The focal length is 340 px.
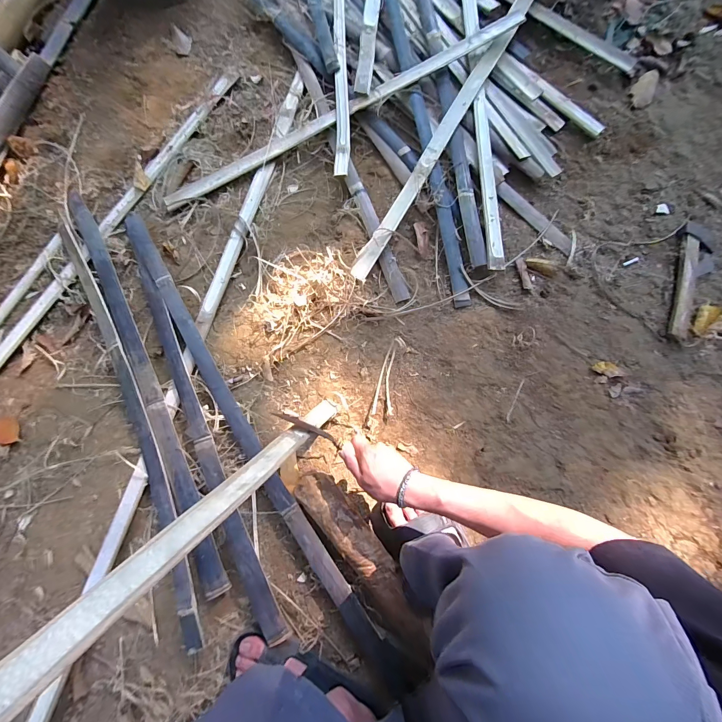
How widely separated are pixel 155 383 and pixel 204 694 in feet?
1.73

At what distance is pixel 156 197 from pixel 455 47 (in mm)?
764

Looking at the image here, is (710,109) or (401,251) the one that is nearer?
(401,251)

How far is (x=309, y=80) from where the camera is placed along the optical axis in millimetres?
803

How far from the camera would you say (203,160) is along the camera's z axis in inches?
30.60

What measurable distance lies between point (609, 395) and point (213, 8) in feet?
4.37

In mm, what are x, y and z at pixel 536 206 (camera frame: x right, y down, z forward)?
(392, -344, 753)

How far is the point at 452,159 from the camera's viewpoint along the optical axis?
0.74m

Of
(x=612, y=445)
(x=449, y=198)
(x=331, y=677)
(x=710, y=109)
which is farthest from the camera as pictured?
(x=710, y=109)

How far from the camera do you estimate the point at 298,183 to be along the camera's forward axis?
30.06 inches

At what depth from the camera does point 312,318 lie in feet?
2.20

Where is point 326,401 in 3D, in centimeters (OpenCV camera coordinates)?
(-6.5, 7.8, 64.2)

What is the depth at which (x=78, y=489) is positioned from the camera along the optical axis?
25.32 inches

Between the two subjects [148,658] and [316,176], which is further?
[316,176]

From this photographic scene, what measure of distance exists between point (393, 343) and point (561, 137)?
63.8 centimetres

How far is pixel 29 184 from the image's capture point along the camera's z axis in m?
0.78

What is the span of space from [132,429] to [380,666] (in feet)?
1.98

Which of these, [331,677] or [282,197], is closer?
[331,677]

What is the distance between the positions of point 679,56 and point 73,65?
152.1cm

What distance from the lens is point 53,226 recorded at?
2.497 feet

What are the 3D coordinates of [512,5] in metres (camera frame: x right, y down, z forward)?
(0.356, -0.838, 0.793)

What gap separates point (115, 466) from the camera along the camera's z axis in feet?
2.07

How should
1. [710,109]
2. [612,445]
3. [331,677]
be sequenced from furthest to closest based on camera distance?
[710,109]
[612,445]
[331,677]
